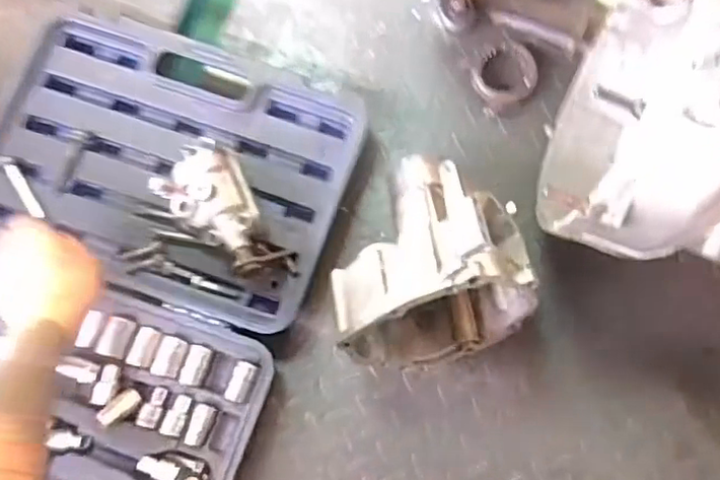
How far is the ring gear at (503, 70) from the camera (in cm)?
71.3
